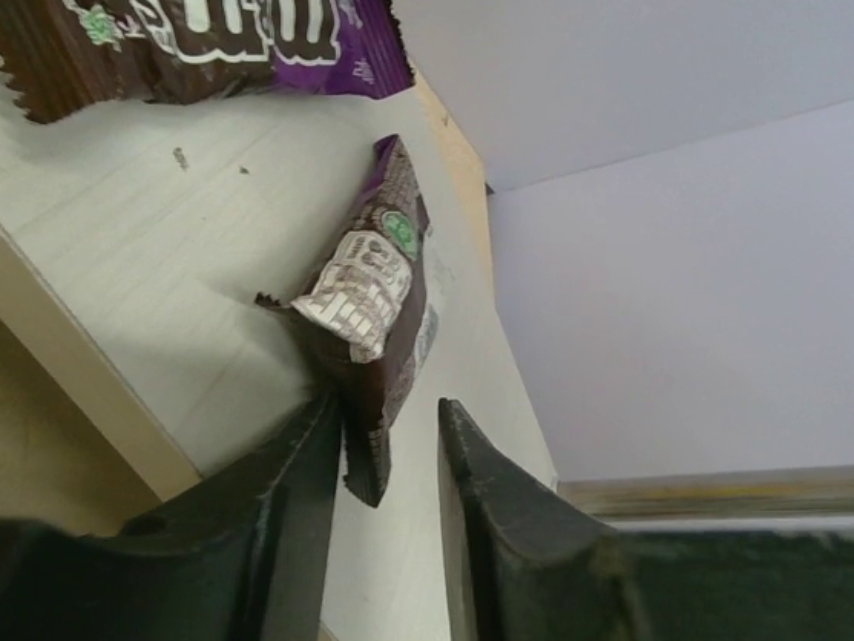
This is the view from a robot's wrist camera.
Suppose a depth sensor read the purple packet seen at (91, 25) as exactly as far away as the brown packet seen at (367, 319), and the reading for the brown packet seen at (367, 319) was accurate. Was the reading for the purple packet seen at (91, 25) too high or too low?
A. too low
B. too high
B.

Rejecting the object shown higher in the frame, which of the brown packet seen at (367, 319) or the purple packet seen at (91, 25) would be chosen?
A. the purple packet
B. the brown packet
B.

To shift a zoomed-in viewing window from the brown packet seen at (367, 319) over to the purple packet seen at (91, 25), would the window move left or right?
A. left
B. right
A.

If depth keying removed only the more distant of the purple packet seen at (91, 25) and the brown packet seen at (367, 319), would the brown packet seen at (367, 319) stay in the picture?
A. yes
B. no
B.

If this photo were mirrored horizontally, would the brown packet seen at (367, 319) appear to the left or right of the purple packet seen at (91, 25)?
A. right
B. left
B.

